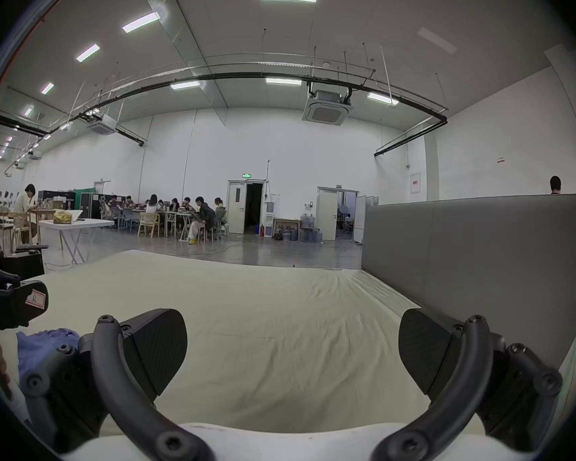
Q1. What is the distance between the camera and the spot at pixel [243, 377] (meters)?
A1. 0.362 meters

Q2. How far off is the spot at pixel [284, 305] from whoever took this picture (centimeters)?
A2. 78.8 centimeters

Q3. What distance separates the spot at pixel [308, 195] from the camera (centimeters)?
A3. 748.9 centimeters

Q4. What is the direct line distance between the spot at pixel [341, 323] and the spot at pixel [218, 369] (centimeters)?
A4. 46.0 centimeters

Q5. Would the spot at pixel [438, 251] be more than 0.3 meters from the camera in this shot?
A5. Yes

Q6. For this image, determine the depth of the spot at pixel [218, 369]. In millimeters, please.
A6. 372 millimeters

